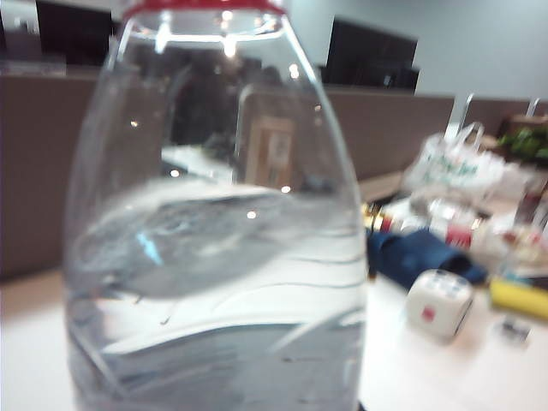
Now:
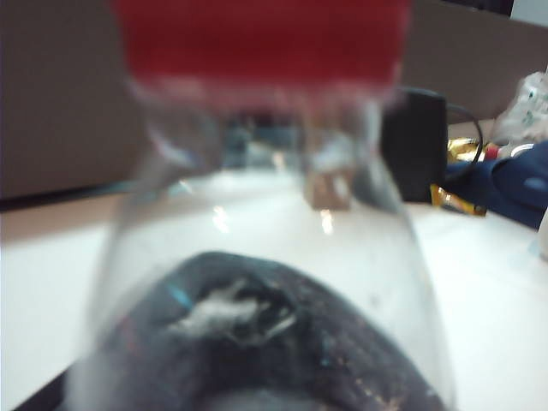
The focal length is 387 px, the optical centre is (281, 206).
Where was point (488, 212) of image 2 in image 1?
[378, 275]
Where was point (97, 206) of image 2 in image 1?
[56, 285]
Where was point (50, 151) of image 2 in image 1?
[17, 243]
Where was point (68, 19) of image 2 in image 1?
[38, 138]
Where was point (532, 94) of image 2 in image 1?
[430, 156]
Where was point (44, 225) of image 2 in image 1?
[13, 310]
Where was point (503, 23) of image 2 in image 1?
[407, 101]
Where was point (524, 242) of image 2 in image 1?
[399, 309]
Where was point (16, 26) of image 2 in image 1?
out of view
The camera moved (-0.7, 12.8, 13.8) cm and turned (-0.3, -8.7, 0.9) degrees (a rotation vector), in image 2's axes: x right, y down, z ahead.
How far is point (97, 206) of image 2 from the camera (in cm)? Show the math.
Same point in image 1: (56, 285)
Lens distortion: small
With the camera's turn undone = (56, 285) rotated by (0.3, 8.7, -0.9) degrees = (130, 280)
Shift in y = 280 - 206 = 74 px
Pixels from centre = 280 - 206 = 74 px
Depth = (focal length * move down - pixels from centre * move ahead) / shift = (387 * 12.8 - 74 * 13.8) / 74 = (4953.6 - 1021.2) / 74 = 3932.4 / 74 = 53.1 cm
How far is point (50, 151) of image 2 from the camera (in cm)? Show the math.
Same point in image 1: (17, 243)
Lens distortion: small
With the camera's turn undone = (17, 243) rotated by (0.3, 8.7, -0.9) degrees = (96, 241)
Shift in y = 241 - 151 = 90 px
Pixels from centre = 241 - 206 = 35 px
Depth = (focal length * move down - pixels from centre * move ahead) / shift = (387 * 12.8 - 35 * 13.8) / 90 = (4953.6 - 483) / 90 = 4470.6 / 90 = 49.7 cm
